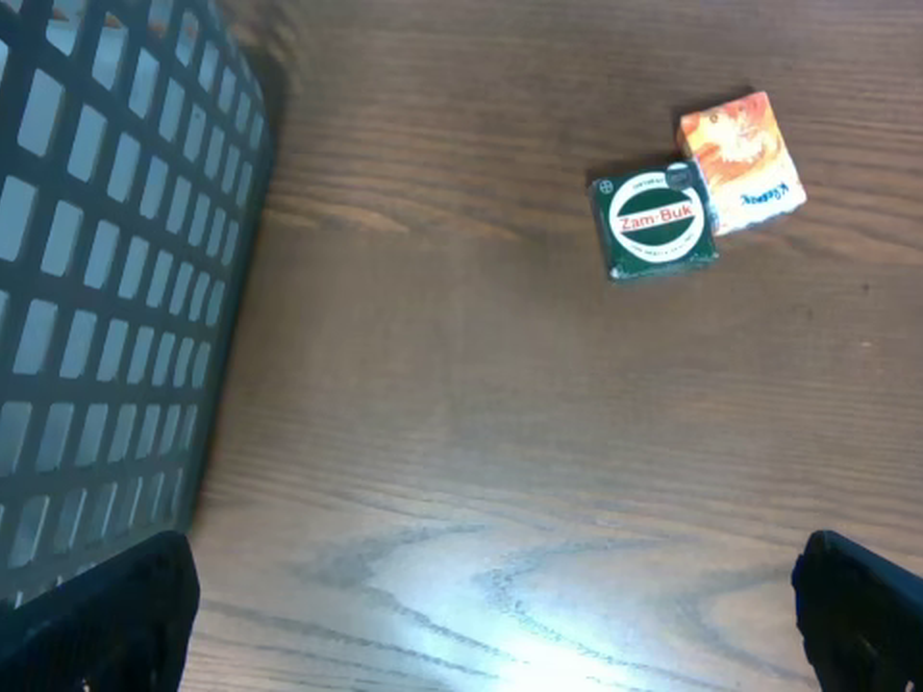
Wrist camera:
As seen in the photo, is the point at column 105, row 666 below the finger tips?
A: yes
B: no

A: yes

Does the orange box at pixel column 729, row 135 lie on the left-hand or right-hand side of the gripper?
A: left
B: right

B: right

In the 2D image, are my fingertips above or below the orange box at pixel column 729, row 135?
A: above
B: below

B: below

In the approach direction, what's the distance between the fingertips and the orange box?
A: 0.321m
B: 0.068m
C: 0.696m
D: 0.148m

A: 0.321m

